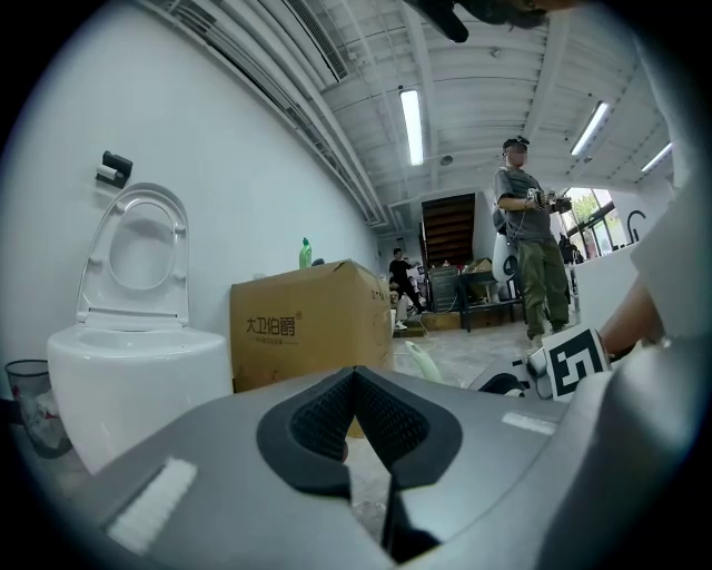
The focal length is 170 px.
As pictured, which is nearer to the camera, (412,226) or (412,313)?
(412,313)

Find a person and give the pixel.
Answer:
[527,251]

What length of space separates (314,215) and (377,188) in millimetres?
1991

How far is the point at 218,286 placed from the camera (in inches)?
31.20

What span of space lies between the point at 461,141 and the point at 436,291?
2.572 m

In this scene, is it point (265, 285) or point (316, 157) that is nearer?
point (265, 285)

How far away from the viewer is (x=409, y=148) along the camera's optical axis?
1.834 m

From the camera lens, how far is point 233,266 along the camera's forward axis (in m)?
0.894

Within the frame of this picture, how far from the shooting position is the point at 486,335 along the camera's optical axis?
1.687 metres

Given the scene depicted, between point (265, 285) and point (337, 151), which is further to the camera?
point (337, 151)

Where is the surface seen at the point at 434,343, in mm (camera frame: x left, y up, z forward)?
(-924, -697, 1809)

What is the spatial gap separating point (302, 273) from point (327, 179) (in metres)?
2.184

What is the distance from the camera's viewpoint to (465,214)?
135.92 inches

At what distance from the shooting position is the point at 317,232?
1842mm

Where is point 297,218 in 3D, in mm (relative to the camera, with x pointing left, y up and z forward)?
(568, 642, 1537)

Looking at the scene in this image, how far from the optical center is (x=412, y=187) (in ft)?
10.107

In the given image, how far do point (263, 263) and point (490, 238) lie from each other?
4.013 m

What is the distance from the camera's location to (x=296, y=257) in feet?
4.827
